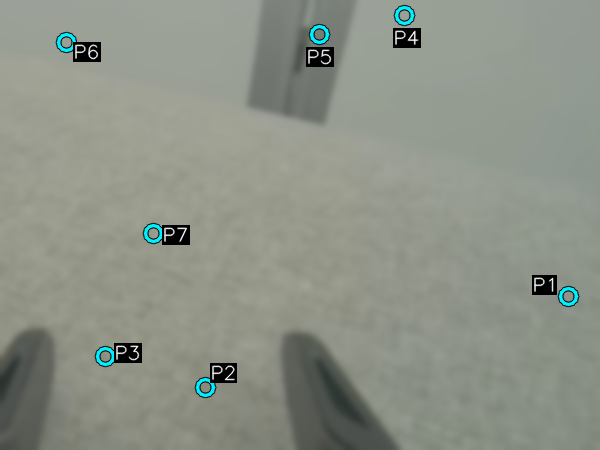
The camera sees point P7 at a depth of 6 in.
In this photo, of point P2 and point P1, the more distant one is point P1.
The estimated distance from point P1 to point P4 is 16 in.
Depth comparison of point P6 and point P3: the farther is point P6.
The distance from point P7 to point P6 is 20 in.
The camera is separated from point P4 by 20 in.
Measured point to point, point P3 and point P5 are 18 in apart.
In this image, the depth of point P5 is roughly 21 in.
